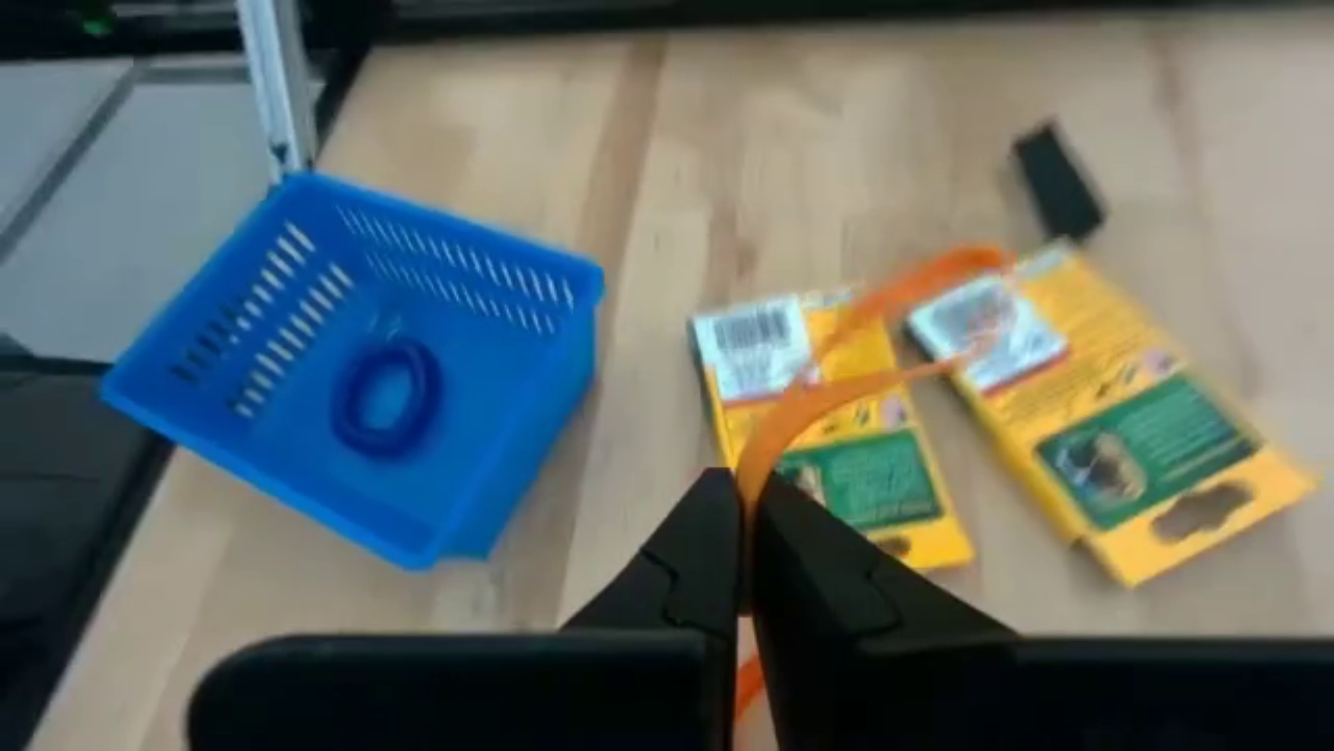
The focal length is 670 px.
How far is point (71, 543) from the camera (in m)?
0.27
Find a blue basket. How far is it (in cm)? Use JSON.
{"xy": [451, 343], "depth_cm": 28.7}
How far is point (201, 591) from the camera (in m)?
0.25
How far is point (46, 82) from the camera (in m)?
1.84
